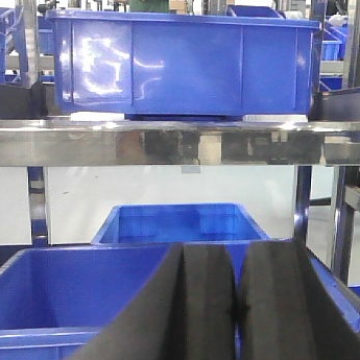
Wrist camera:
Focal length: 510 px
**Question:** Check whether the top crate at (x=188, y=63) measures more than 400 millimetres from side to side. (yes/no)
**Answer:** no

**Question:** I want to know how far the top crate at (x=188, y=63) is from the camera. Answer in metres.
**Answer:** About 0.869 metres.

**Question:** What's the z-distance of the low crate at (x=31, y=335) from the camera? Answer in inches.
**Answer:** 21.1 inches, roughly.

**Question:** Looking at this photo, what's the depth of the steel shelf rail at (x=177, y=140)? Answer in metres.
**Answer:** 0.495 metres.

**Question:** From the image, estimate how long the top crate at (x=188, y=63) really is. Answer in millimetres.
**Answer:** I make the top crate at (x=188, y=63) about 427 millimetres.

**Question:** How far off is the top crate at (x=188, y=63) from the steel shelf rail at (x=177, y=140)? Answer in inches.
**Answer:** ~15.6 inches

